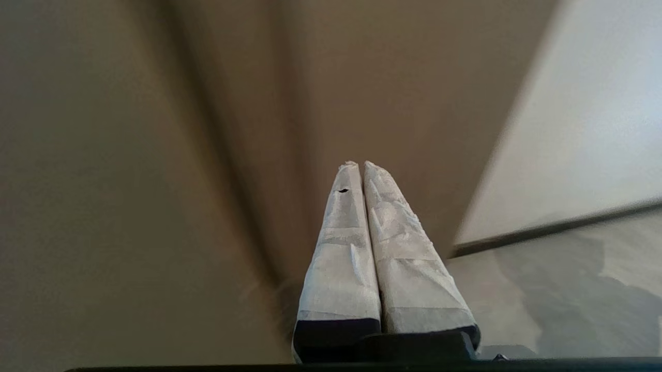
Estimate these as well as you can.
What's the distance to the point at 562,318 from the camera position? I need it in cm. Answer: 73 cm
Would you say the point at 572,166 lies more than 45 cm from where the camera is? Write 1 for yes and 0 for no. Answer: 1
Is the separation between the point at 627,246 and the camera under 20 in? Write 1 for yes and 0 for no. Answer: 0
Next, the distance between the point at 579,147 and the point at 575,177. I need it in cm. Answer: 11 cm
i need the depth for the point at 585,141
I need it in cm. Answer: 62 cm
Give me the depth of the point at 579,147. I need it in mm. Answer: 636 mm
